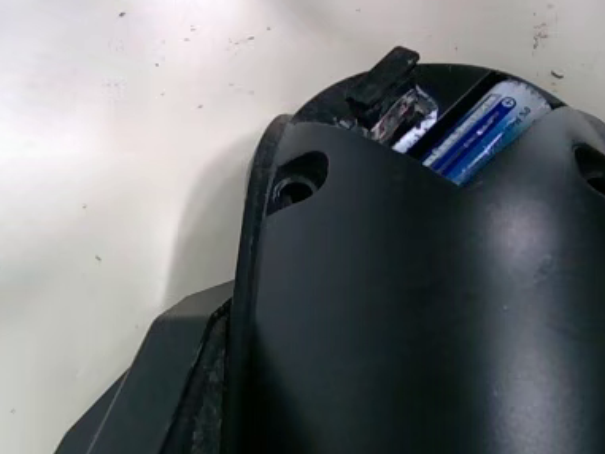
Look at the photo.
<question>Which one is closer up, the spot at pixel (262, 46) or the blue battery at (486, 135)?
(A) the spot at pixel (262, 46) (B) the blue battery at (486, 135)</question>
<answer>B</answer>
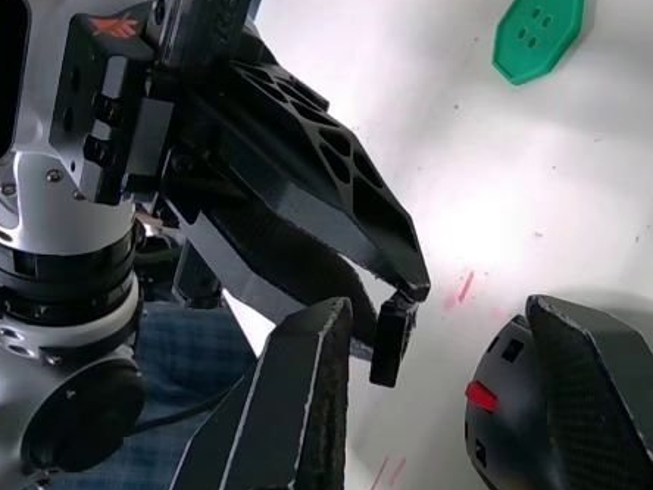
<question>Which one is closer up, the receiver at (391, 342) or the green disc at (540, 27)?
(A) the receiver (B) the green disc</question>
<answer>A</answer>
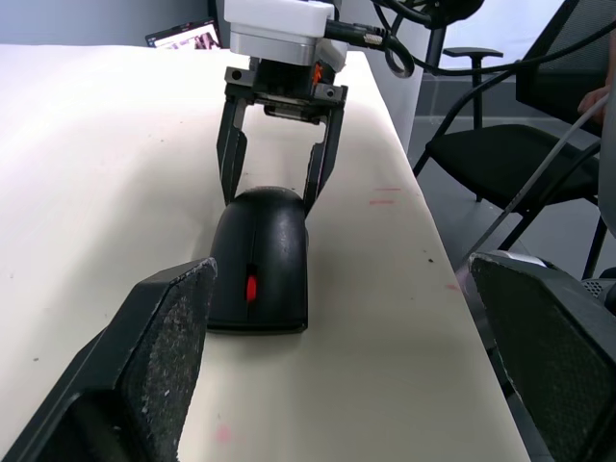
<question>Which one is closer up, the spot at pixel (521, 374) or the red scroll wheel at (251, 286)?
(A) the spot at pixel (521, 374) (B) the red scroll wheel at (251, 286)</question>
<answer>A</answer>
